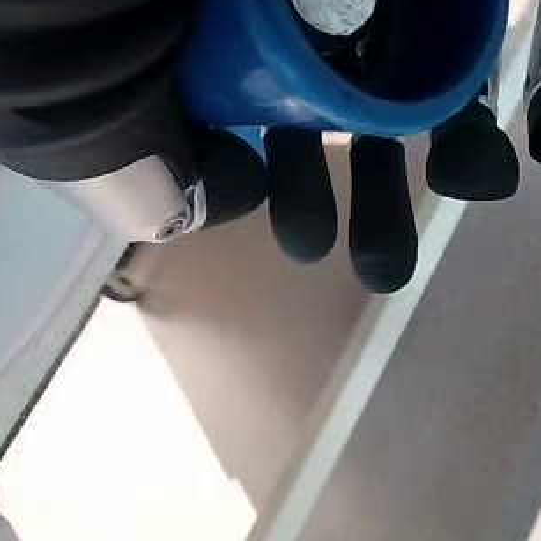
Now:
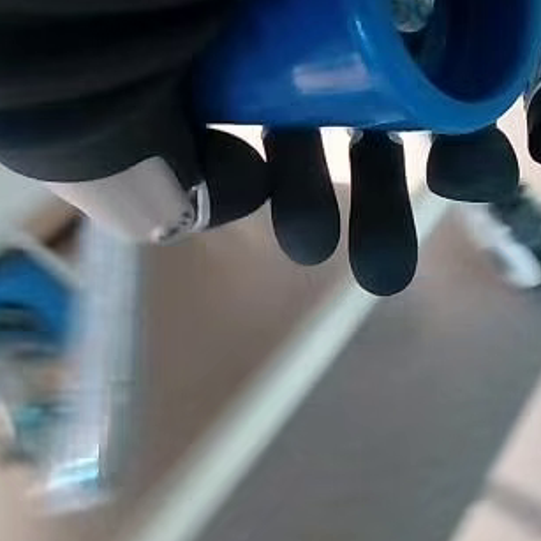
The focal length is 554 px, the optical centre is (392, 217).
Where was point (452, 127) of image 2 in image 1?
on the gripper
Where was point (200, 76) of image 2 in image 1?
on the gripper
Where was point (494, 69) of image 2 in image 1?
on the gripper
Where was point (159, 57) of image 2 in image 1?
on the gripper
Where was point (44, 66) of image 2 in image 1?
on the gripper
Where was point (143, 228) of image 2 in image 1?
on the gripper
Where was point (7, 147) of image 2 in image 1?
on the gripper
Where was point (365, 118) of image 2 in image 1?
on the gripper
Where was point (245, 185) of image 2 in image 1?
on the gripper
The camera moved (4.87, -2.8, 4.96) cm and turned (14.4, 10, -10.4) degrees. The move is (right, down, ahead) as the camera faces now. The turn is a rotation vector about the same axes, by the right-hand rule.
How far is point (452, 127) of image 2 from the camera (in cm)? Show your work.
Match in image 1: it moves with the camera, so can't triangulate
Depth by eye ≈ 7.4 cm
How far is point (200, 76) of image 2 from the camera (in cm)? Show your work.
Match in image 1: it moves with the camera, so can't triangulate
Depth by eye ≈ 8.9 cm
